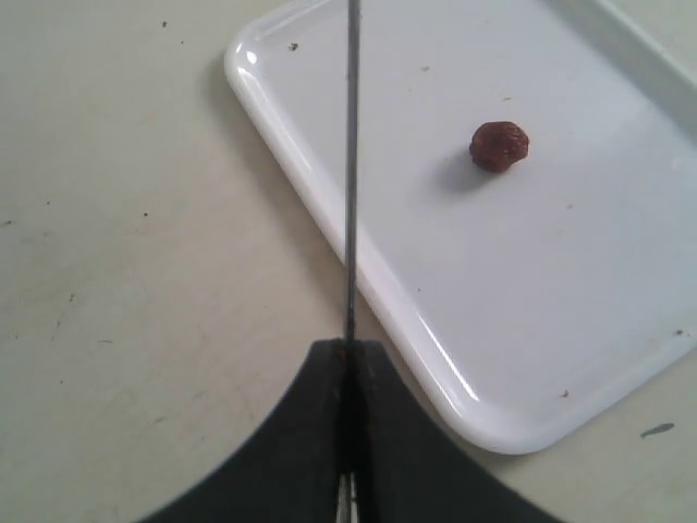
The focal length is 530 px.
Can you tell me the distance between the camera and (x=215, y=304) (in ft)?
0.828

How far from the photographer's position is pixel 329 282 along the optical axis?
0.825 ft

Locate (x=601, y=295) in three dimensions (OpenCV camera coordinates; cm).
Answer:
(11.1, 2.6, 23.6)

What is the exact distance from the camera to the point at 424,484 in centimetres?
6.6

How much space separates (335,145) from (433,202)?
0.060 meters

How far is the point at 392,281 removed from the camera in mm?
245

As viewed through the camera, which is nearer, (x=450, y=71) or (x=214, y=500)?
(x=214, y=500)

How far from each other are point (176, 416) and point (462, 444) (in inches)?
4.78

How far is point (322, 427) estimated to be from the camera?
0.081m

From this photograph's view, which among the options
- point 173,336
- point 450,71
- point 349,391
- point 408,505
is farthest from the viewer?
point 450,71

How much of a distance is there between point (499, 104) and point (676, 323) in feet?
0.432

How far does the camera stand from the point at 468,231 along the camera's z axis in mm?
253

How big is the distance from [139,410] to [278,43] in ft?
0.680

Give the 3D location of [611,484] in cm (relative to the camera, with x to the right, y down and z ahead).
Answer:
(10.2, 9.5, 20.9)

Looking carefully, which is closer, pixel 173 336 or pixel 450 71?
pixel 173 336

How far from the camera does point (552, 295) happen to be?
0.238m

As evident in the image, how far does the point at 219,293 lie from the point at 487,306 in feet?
0.406

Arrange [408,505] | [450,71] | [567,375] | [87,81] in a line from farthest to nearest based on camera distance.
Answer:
[87,81] > [450,71] > [567,375] > [408,505]

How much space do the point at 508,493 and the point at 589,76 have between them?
266 mm

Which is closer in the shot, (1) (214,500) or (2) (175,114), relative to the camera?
(1) (214,500)

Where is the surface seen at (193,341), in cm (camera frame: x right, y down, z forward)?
(-7.0, 4.8, 24.6)

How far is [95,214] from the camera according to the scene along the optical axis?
0.278 metres

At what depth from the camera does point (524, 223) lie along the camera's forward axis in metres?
0.252
